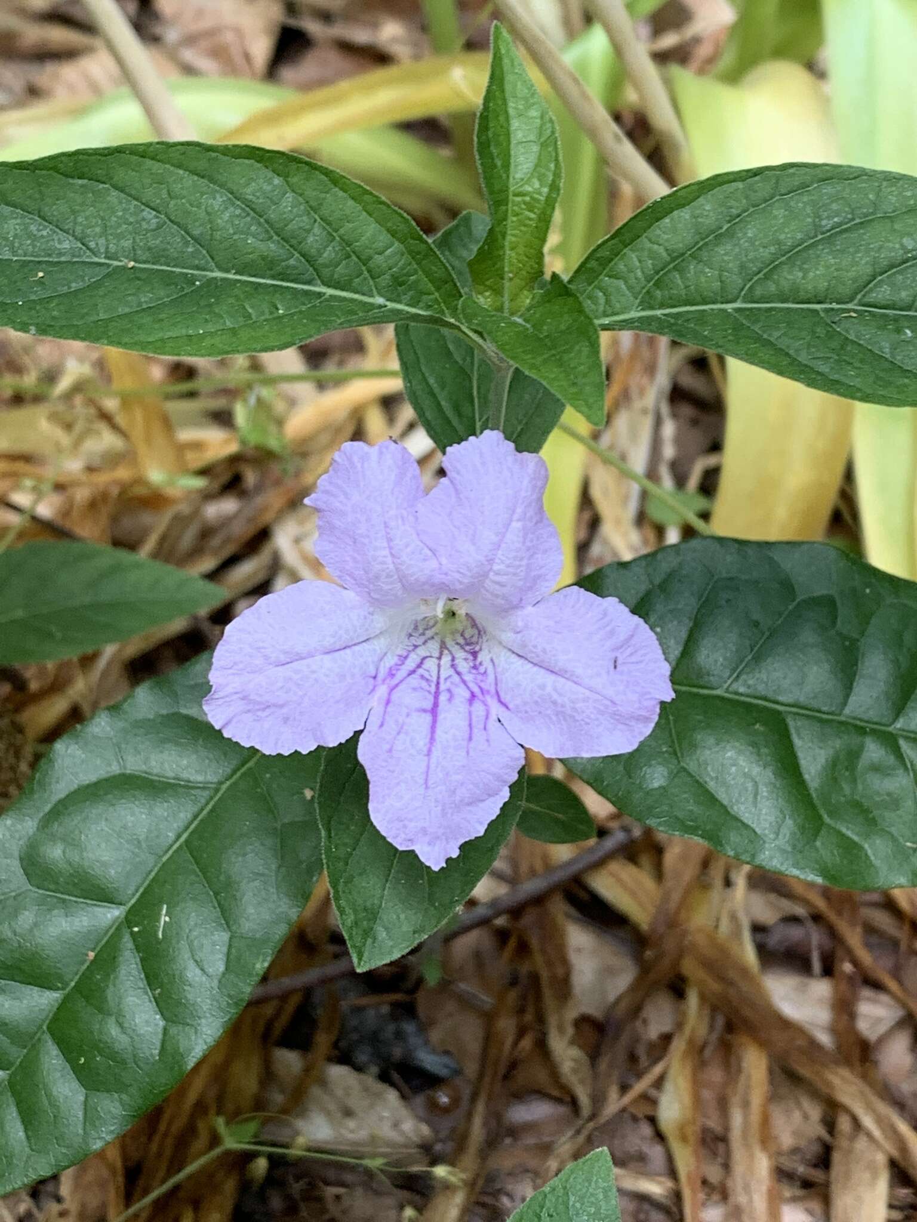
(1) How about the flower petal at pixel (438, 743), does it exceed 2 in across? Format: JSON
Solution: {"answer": false}
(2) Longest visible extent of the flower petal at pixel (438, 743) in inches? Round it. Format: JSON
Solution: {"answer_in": 1}
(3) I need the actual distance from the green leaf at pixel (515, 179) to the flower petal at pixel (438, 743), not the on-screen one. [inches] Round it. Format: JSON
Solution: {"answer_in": 2}
